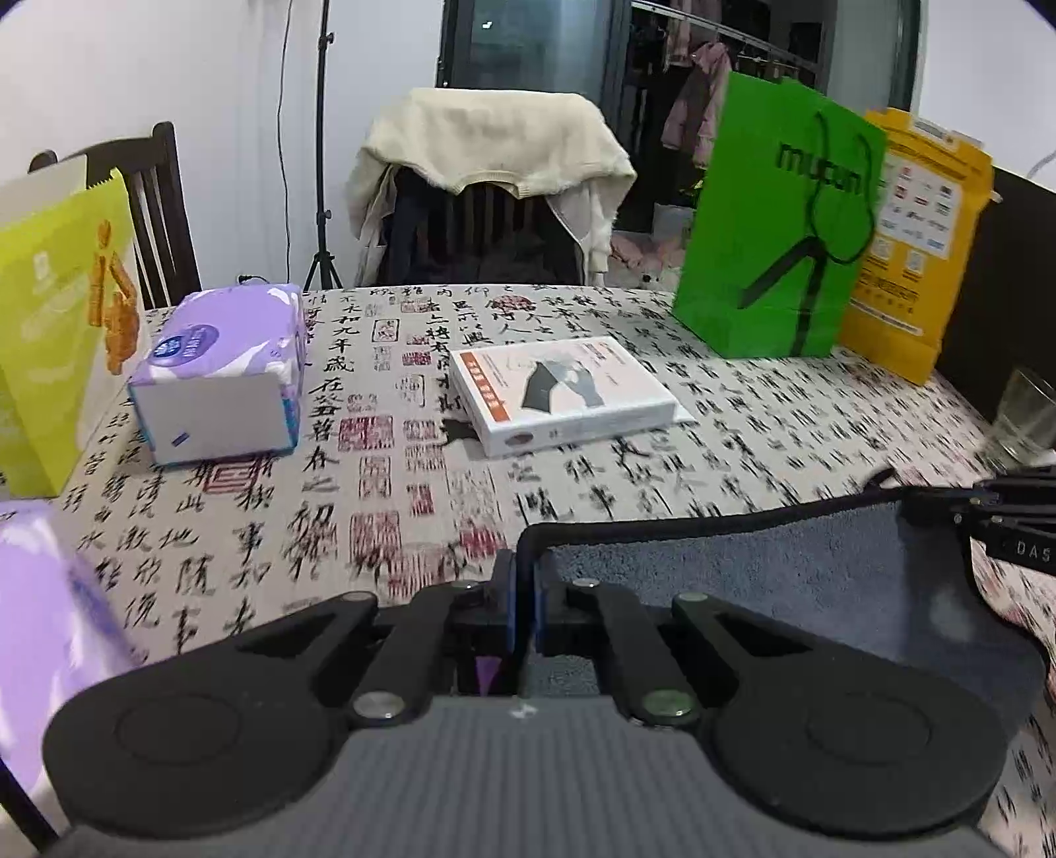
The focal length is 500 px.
Which way across the photo must the green bag at pixel [779, 218] be dragged so that it reaches the purple tissue pack at pixel [219, 375]? Choose right or left.
[A] left
[B] right
Answer: [A] left
From the camera's view, compared with the white box at pixel [561, 391], is the yellow bag at pixel [918, 245] right or left?
[A] left
[B] right
Answer: [B] right
Quick one: is the yellow bag at pixel [918, 245] closer to the lens than the towel at pixel [758, 587], or farther?
[A] farther
[B] closer
Answer: [A] farther
Could you check if the white box at pixel [561, 391] is to the left or right of the towel at pixel [758, 587] in this image?
[A] left
[B] right
Answer: [A] left
compared to the purple tissue pack at pixel [219, 375], is the yellow bag at pixel [918, 245] closer to or farther from the camera?
[A] closer
[B] farther
Answer: [B] farther
